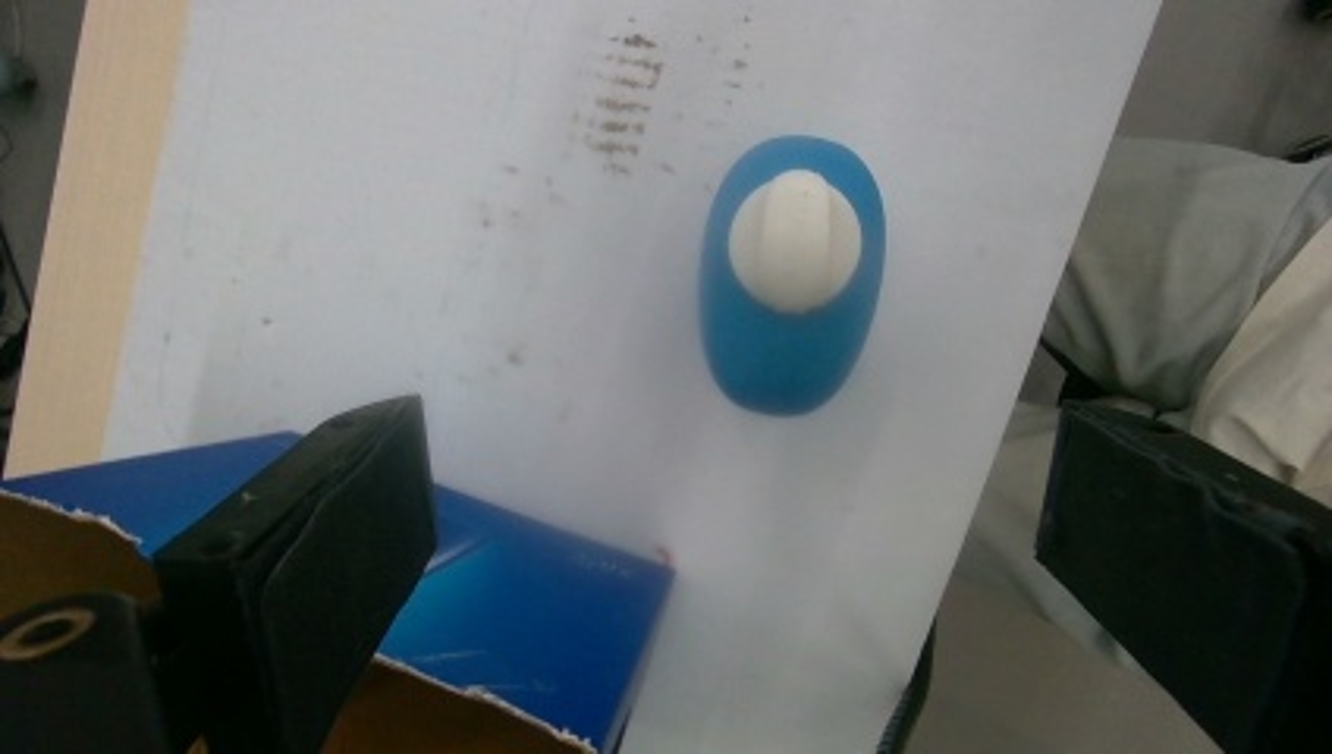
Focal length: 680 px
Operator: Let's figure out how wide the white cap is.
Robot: 3.2 centimetres
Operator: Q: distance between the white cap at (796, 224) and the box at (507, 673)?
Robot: 18.4 centimetres
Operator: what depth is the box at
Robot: 24.1 centimetres
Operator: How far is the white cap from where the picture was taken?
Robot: 16.5 centimetres
